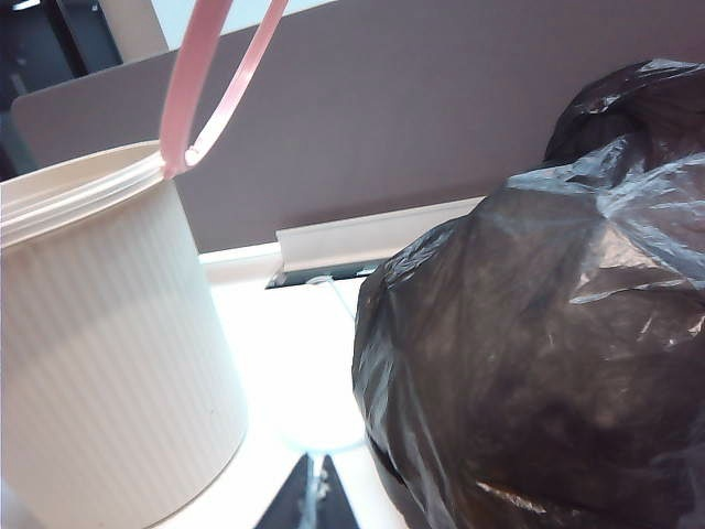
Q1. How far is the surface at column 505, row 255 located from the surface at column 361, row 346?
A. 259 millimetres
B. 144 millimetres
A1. B.

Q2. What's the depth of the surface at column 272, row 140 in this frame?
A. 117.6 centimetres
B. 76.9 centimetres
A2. B.

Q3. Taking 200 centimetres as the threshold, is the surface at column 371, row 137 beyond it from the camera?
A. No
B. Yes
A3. A.

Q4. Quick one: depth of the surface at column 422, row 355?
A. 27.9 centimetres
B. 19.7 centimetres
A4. A.

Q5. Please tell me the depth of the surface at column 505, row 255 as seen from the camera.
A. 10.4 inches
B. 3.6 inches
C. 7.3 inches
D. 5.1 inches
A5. A.

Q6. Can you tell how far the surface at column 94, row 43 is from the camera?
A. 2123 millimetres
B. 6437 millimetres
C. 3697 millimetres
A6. C.

